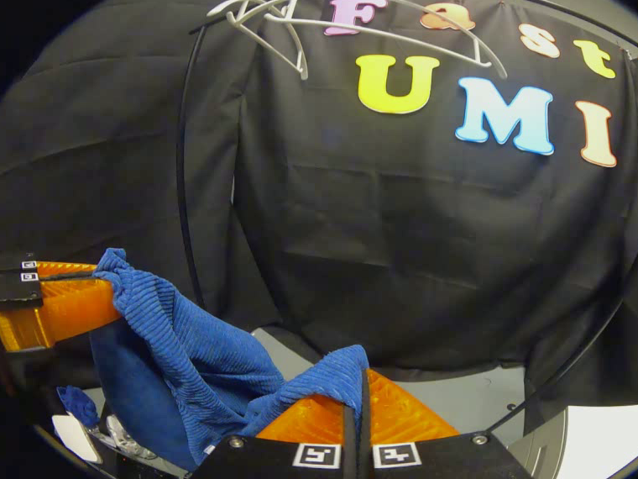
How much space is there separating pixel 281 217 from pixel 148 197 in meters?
0.531

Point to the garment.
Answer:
(196, 353)

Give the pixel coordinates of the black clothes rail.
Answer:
(182, 194)

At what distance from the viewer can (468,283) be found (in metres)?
0.818

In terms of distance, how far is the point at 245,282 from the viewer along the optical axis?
1199 millimetres

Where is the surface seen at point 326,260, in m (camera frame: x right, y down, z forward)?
(0.026, 0.092, 1.021)

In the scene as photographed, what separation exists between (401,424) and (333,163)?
947 millimetres

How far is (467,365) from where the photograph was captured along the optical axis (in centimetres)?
89.7

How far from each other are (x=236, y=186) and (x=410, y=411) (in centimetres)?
115.7

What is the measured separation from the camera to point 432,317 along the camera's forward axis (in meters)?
0.893

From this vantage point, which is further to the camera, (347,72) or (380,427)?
(347,72)

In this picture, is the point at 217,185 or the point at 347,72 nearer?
the point at 347,72

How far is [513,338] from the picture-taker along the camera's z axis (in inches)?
31.99

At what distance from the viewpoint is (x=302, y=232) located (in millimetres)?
1041

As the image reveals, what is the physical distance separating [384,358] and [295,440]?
1.091 m

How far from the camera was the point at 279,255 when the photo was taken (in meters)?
1.113

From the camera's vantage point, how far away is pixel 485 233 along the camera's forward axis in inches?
29.99

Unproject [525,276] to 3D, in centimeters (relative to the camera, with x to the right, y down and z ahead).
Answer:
(71.7, 14.1, 72.9)

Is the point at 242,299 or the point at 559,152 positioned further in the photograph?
the point at 242,299
